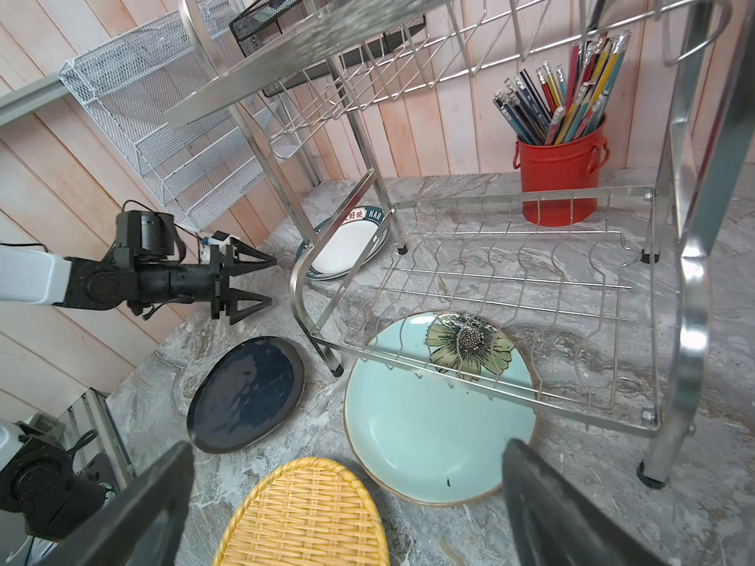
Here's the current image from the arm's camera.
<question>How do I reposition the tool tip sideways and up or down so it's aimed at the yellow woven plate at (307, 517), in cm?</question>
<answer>3.6 cm to the left and 24.6 cm down, then it's aligned.</answer>
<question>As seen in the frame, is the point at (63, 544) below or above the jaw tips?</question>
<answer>In the frame, the point at (63, 544) is below the jaw tips.</answer>
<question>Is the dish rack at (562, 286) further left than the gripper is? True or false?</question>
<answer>False.</answer>
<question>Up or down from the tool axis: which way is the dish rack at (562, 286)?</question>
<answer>In the tool frame, the vertical direction toward the dish rack at (562, 286) is down.</answer>
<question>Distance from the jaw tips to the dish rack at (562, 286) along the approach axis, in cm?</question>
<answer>Approximately 26.9 cm.</answer>
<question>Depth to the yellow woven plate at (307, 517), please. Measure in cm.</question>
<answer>About 30.7 cm from the camera.</answer>
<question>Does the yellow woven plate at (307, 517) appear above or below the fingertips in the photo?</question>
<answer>The yellow woven plate at (307, 517) appears below the fingertips in the photo.</answer>
